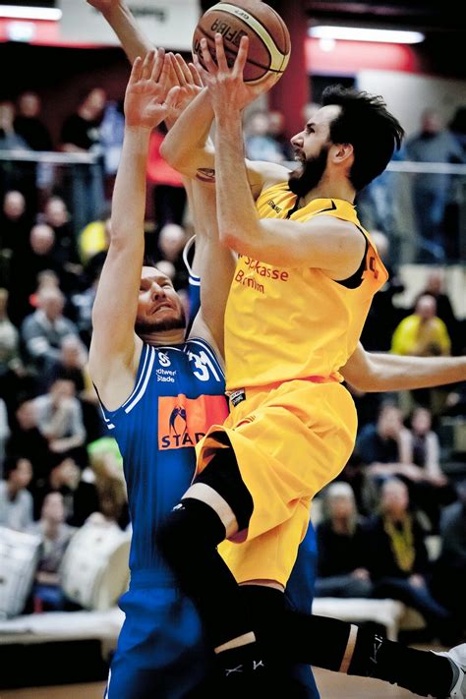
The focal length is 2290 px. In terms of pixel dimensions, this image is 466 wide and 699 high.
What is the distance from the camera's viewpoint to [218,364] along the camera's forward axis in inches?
313

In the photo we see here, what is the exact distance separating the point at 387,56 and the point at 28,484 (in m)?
17.3

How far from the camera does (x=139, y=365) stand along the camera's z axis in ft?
25.0

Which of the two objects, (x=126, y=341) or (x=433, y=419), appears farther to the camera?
(x=433, y=419)

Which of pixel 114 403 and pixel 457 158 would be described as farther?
pixel 457 158

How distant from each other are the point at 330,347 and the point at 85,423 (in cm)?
1025

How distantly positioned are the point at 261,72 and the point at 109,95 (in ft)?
73.0

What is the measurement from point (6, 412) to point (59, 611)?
1.82 m

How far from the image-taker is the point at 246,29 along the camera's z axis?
7246 millimetres

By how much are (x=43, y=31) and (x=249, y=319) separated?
2271 centimetres

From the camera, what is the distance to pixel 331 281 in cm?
734

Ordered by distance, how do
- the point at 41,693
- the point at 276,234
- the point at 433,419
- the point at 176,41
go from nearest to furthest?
the point at 276,234 → the point at 41,693 → the point at 433,419 → the point at 176,41

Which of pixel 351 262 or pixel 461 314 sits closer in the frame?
pixel 351 262

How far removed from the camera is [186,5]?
2366 cm

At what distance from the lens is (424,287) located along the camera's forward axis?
66.7 ft

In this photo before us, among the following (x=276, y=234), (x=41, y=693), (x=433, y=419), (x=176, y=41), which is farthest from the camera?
(x=176, y=41)

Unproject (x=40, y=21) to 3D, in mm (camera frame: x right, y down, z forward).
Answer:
(-2460, -4203, 29359)

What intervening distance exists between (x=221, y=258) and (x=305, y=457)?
1.12m

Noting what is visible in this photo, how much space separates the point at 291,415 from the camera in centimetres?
709

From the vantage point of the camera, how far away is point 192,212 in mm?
8391

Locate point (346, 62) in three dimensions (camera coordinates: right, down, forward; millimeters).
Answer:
(1592, -4025, 32156)

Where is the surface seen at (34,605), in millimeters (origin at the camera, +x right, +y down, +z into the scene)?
(-1372, 1770, 15883)

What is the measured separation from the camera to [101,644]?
15523 mm
